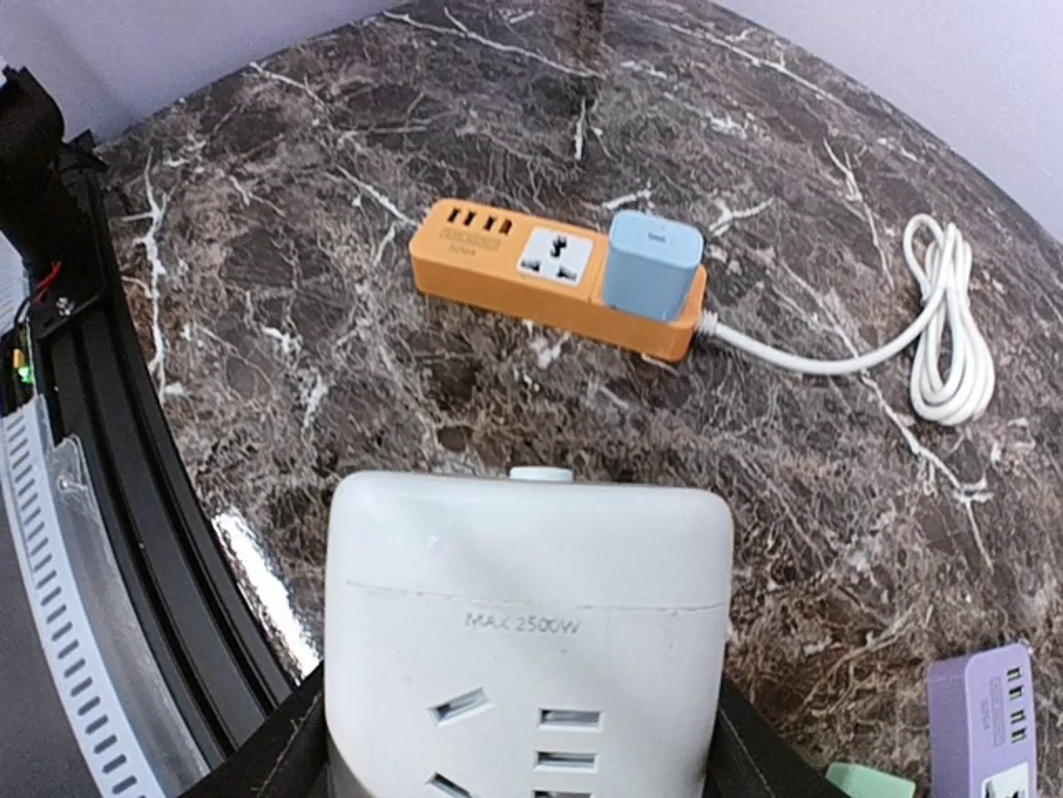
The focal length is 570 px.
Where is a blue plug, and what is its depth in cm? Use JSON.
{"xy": [651, 265], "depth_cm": 24.1}
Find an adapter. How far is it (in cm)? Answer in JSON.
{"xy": [529, 582], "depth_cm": 6.6}
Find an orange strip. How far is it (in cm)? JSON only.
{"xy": [535, 268], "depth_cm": 29.0}
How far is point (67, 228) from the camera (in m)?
0.327
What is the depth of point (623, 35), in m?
0.492
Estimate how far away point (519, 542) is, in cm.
6.7
